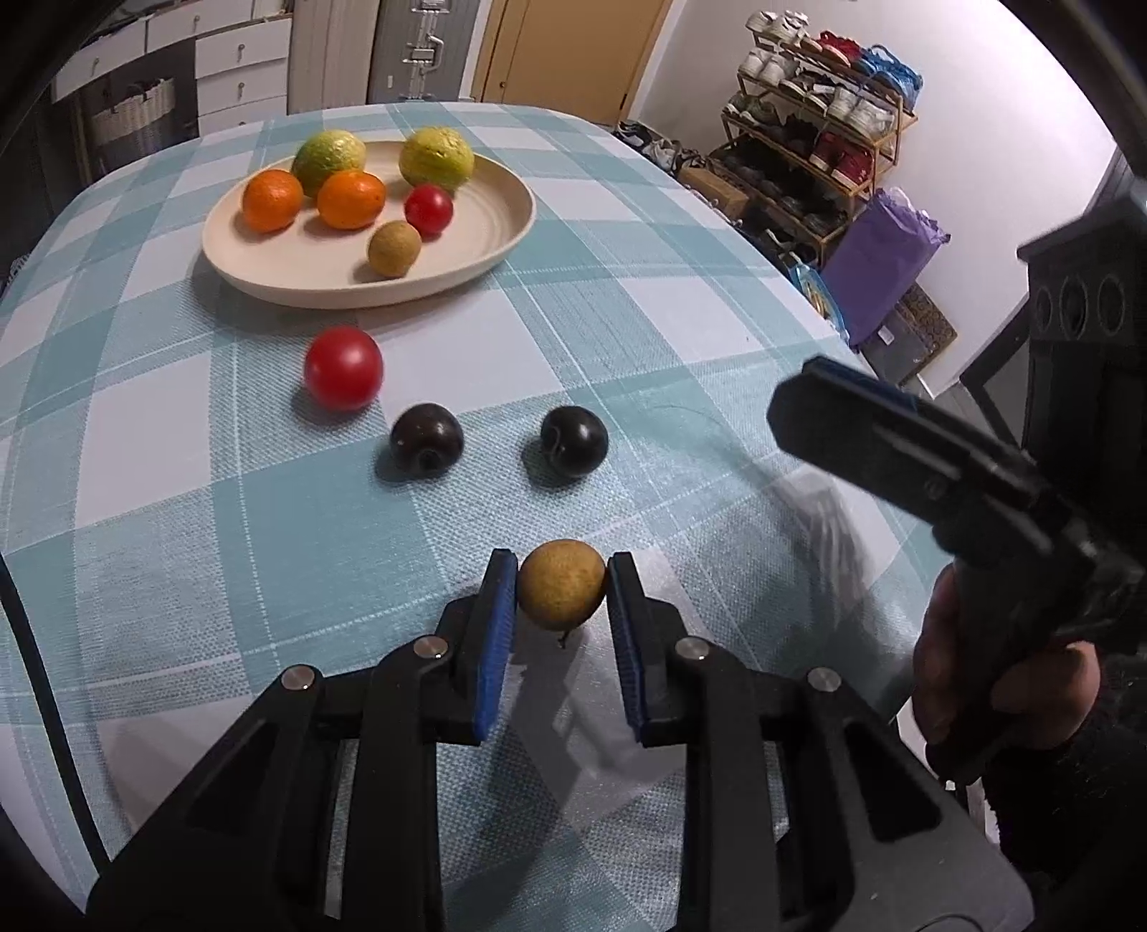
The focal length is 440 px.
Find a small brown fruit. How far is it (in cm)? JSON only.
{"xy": [560, 583], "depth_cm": 10.9}
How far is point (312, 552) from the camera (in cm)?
14.1
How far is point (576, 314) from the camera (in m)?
0.25
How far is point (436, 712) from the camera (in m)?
0.06
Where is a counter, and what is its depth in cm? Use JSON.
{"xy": [644, 323], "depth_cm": 26.3}
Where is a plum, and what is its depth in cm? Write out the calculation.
Location: (573, 439)
Opposite edges: (554, 407), (591, 472)
Apparent span = √((591 − 554)² + (472 − 407)²) = 75 px
Physical span ≈ 3.0 cm
Distance = focal length × physical span ÷ apparent span = 440 × 3.0 ÷ 75 = 17.6 cm
